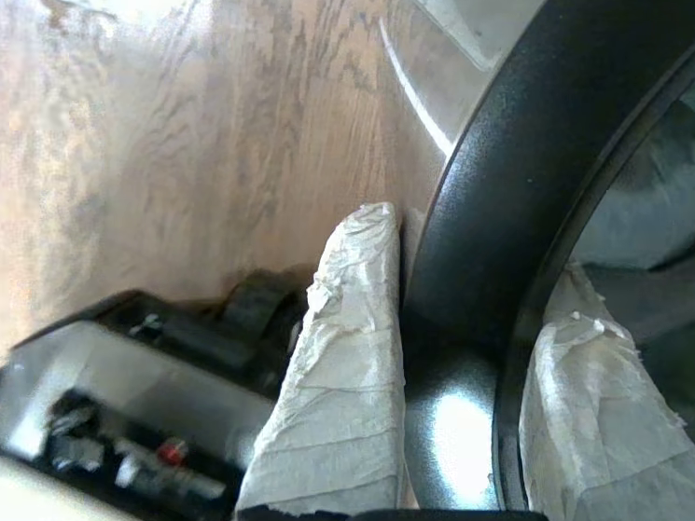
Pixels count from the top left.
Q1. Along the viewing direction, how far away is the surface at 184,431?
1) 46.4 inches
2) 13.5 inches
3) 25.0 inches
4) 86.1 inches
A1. 3) 25.0 inches

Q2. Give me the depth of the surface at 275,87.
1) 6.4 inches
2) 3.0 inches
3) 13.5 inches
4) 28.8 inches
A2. 4) 28.8 inches

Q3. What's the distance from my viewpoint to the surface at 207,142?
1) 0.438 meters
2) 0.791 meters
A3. 2) 0.791 meters

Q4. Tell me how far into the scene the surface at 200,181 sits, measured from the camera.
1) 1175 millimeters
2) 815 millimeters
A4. 2) 815 millimeters

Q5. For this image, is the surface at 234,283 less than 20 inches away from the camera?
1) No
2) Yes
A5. 1) No

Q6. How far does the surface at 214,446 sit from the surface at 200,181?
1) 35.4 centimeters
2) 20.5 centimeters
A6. 1) 35.4 centimeters

